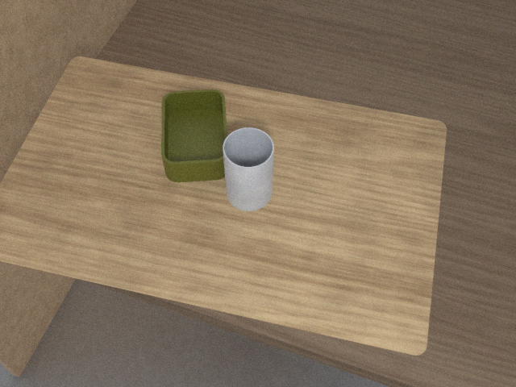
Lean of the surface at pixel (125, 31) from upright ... 90°
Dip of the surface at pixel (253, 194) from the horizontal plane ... 90°
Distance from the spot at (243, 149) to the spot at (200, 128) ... 11 centimetres
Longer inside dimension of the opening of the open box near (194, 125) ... 11 centimetres
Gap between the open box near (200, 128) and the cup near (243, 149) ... 1 centimetre
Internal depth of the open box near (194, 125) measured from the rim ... 4 centimetres
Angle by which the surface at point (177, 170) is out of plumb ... 0°
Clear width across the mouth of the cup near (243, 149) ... 6 centimetres
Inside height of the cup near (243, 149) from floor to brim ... 9 centimetres
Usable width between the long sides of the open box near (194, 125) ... 8 centimetres
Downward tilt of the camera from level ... 56°
